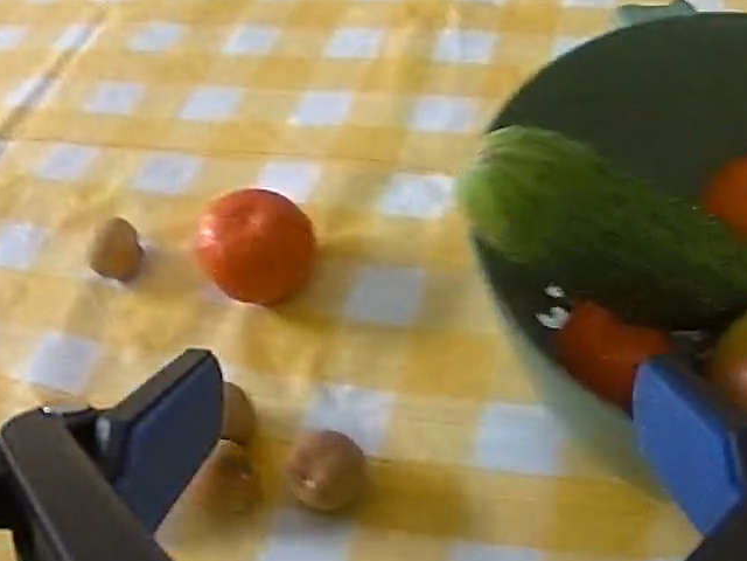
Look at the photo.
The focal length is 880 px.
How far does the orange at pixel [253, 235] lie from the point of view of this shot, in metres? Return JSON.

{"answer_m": 0.329}

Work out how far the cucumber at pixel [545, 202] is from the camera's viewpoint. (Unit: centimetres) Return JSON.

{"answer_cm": 20.6}

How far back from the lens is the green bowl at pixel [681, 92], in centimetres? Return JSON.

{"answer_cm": 33.6}

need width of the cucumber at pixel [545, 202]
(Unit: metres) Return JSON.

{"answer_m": 0.035}

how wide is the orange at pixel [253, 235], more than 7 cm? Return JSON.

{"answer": false}

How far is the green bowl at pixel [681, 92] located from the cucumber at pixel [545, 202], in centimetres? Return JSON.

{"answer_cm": 15.2}

